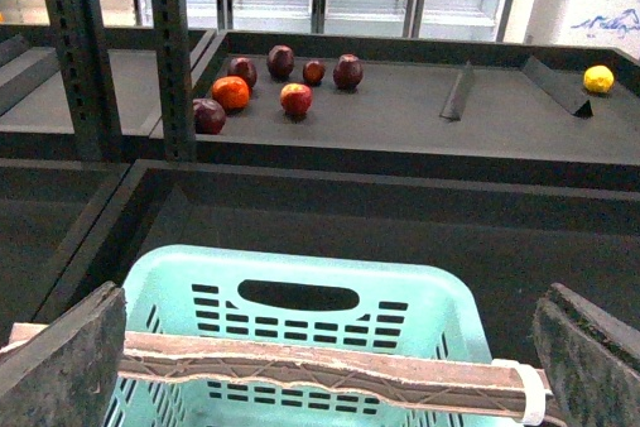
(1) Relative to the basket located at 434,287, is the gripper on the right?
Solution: No
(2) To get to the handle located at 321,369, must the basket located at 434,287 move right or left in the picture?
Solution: Left
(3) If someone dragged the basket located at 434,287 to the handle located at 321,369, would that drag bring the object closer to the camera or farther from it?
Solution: Closer
